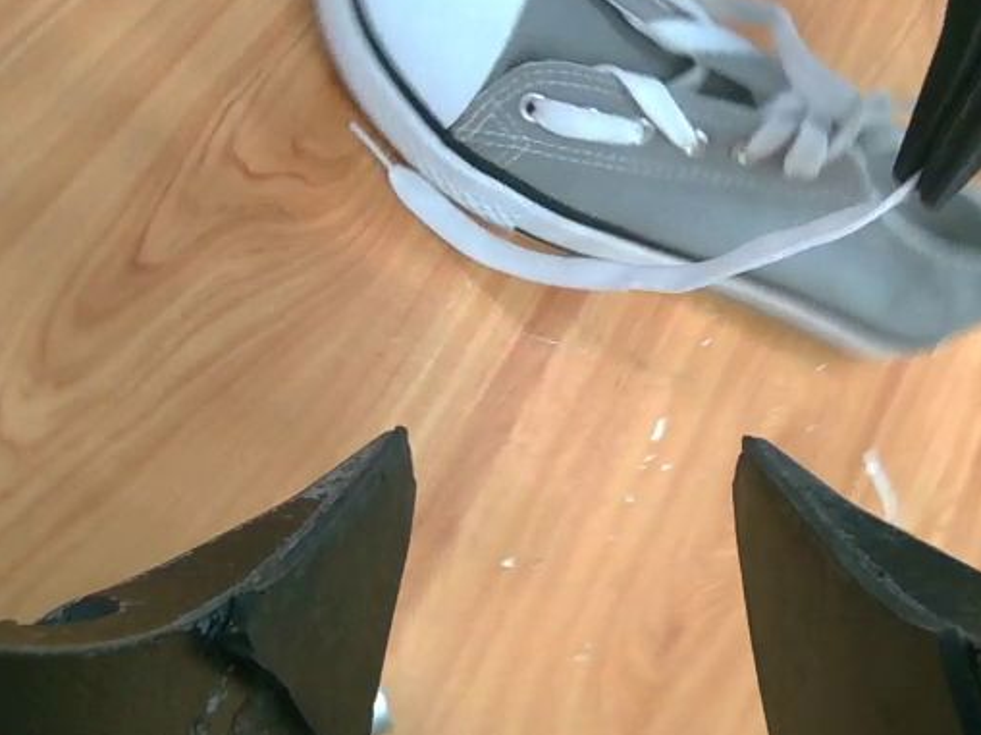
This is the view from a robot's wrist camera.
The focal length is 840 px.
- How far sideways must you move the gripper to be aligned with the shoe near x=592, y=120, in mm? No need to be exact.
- 4 mm to the right or so.
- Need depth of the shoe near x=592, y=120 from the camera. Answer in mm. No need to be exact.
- That's 244 mm.
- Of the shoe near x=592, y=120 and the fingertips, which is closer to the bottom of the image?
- The fingertips are closer to the bottom edge than the shoe near x=592, y=120.
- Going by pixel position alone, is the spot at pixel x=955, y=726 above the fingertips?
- No.
